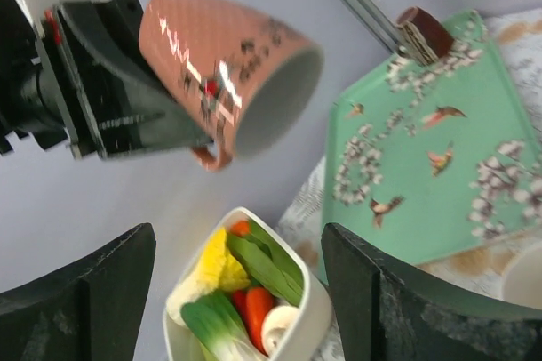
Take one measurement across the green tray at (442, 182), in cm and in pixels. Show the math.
Actual span ≈ 31.0 cm
Opposite edges: (324, 199), (523, 107)
Span in pixels = √((523 − 324)² + (199 − 107)²) = 219 px
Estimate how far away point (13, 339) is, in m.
0.06
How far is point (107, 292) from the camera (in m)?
0.10
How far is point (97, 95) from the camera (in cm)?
24.6
